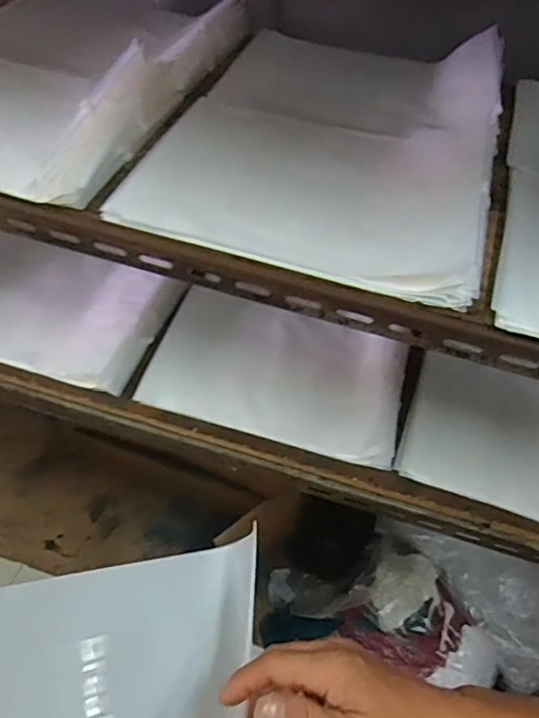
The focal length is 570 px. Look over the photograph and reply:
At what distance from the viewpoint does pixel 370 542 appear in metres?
1.373

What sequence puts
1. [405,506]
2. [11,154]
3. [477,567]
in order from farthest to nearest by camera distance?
[477,567], [405,506], [11,154]

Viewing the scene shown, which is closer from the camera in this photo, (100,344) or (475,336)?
(475,336)

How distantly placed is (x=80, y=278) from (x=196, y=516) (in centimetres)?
74.0

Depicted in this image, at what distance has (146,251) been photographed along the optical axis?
559 millimetres

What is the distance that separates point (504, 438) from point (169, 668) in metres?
0.545

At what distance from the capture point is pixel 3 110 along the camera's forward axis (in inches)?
27.76

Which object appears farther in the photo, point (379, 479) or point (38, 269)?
point (38, 269)

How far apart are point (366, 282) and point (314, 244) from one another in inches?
2.67

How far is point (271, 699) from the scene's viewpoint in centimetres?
33.5

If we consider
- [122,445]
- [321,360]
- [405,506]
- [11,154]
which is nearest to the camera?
[11,154]

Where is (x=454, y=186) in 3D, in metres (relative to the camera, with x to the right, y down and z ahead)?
(0.182, -0.170, 0.559)

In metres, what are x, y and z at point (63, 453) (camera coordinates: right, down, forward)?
(-0.502, 0.232, 1.391)

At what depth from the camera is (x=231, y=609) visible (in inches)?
17.79

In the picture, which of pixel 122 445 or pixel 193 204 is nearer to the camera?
pixel 193 204

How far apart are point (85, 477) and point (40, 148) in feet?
3.142

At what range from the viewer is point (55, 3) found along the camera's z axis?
102.3 cm

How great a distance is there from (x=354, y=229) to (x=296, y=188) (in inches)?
3.50

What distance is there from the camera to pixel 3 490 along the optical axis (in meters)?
1.379

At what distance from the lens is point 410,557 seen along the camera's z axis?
127.9cm

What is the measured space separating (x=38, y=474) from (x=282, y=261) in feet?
3.539

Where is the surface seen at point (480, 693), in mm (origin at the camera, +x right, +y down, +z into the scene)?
(129, 205, 350)

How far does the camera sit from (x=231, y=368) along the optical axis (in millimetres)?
849
